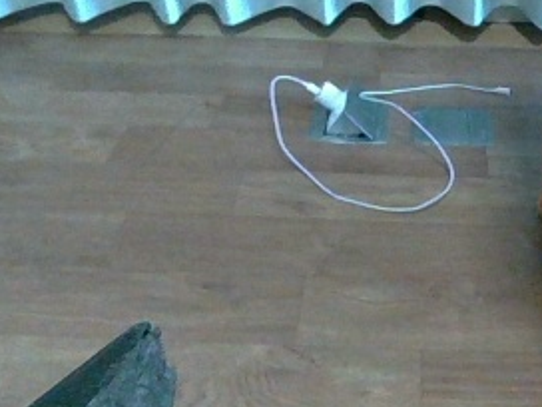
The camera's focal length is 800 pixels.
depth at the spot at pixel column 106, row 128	125.7 centimeters
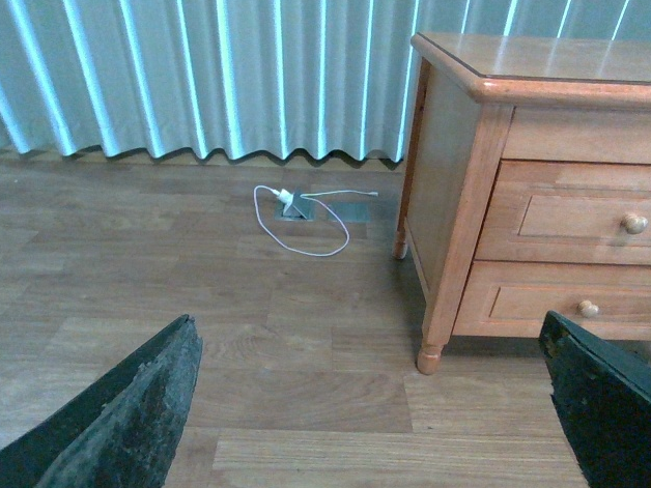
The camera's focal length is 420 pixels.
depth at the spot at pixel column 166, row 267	98.7 centimeters
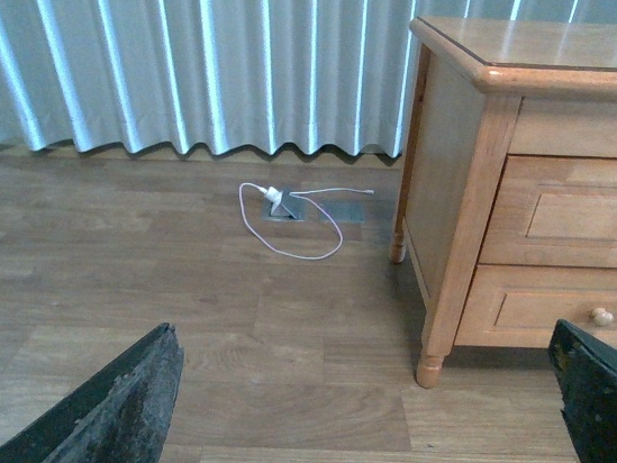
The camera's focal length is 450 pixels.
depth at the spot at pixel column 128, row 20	129.7 centimeters
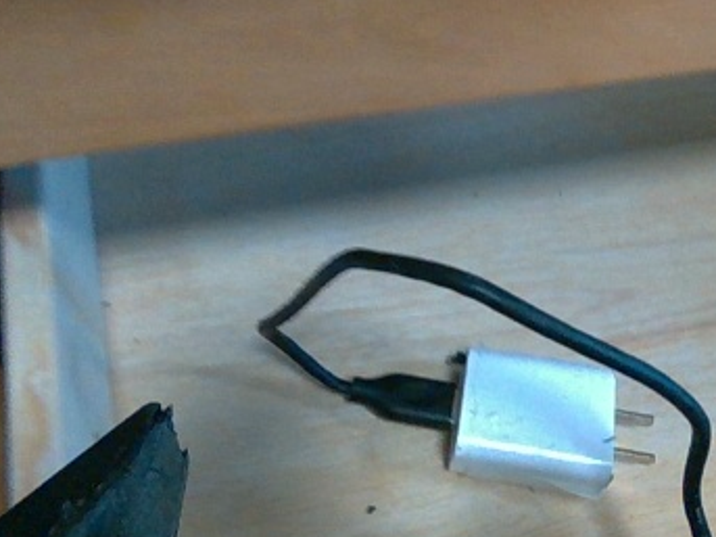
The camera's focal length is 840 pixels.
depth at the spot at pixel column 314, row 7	15.0 centimeters
